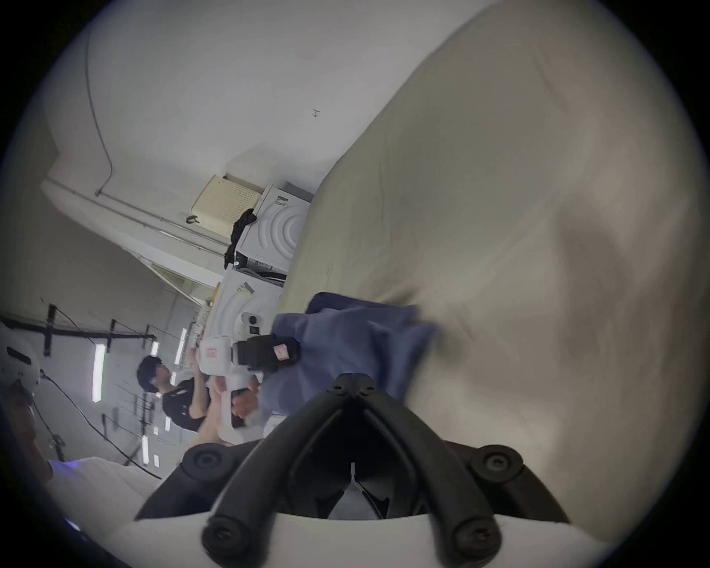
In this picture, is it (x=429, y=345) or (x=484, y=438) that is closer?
(x=484, y=438)

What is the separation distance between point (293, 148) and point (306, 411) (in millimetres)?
1429

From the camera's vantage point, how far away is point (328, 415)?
0.070 metres

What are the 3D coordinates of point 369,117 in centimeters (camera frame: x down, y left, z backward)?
(-84.9, -7.3, -84.5)

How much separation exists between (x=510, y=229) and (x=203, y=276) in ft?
7.781

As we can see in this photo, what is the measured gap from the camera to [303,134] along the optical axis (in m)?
1.005

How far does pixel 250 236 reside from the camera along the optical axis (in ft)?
3.733

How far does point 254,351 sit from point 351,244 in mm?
261

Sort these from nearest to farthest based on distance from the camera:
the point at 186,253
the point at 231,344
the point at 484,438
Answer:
the point at 484,438, the point at 231,344, the point at 186,253

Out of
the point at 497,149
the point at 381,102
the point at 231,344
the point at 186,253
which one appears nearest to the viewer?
the point at 497,149

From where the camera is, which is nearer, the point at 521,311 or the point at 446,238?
the point at 521,311

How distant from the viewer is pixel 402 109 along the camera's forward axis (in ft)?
1.446

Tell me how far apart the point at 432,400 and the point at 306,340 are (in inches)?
6.32

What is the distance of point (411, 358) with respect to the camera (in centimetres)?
17.0

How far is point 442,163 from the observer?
0.733 feet

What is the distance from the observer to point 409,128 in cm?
34.7

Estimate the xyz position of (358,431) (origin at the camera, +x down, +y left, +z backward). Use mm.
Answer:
(65, -1, -78)

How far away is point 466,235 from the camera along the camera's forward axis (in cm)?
16.7

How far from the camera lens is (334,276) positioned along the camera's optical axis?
432 millimetres

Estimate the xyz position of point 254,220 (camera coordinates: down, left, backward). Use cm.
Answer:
(-39.3, 61.5, -115.5)

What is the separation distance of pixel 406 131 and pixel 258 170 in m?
1.376

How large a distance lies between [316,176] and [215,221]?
802 mm

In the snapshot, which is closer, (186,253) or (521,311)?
(521,311)
